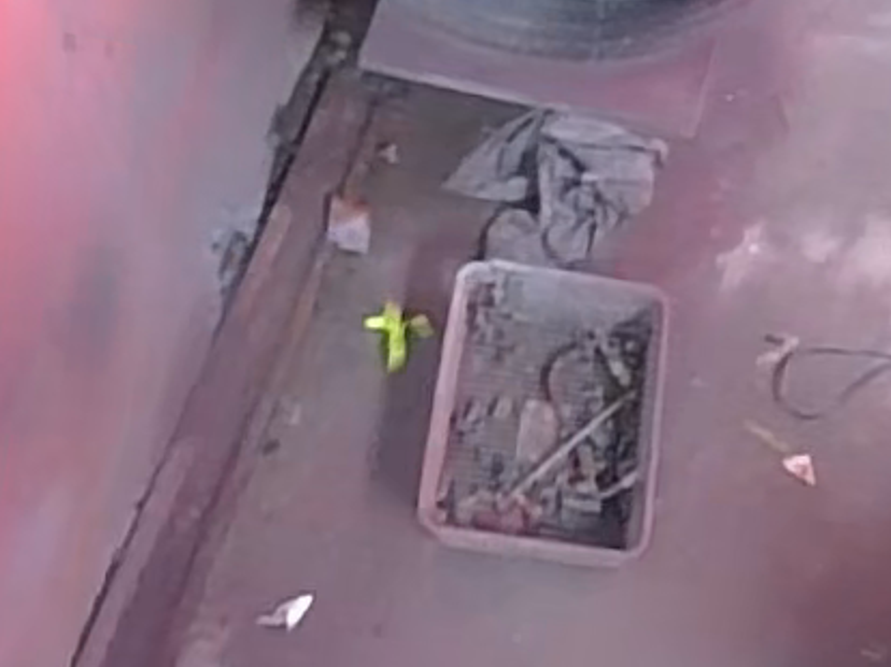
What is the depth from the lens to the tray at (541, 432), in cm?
158.1
